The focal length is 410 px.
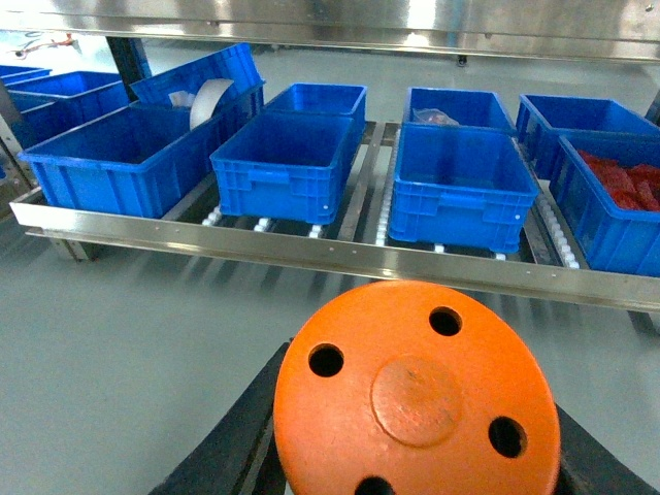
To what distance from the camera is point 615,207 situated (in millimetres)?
914

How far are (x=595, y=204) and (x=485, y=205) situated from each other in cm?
29.5

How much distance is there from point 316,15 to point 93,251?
1.256m

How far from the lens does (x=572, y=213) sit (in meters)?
1.161

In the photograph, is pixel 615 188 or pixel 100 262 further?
pixel 100 262

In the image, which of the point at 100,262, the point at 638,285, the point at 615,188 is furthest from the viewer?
the point at 100,262

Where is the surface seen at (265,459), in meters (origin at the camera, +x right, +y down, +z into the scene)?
(-0.013, 0.037, 0.074)

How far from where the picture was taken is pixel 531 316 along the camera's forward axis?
1297mm

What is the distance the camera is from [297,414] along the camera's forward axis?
68mm

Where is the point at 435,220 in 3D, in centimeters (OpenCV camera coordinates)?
(24.3, -8.9, 101.7)

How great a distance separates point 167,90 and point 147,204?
2.043 feet

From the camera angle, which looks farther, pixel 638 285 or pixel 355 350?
pixel 638 285

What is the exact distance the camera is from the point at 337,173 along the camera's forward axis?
1.093 meters

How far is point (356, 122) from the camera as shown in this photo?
4.717 ft

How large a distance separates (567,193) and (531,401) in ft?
4.352

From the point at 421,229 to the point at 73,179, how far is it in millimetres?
913

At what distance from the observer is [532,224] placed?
3.690 feet

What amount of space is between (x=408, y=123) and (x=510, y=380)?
1.361 metres

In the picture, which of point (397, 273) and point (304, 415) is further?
point (397, 273)

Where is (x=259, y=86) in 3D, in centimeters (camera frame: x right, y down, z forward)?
(-32.9, -72.1, 173.9)

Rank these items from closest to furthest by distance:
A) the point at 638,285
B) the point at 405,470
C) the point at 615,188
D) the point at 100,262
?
the point at 405,470 < the point at 638,285 < the point at 615,188 < the point at 100,262

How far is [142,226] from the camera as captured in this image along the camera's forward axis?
3.627 feet

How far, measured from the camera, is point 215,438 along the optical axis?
0.216ft
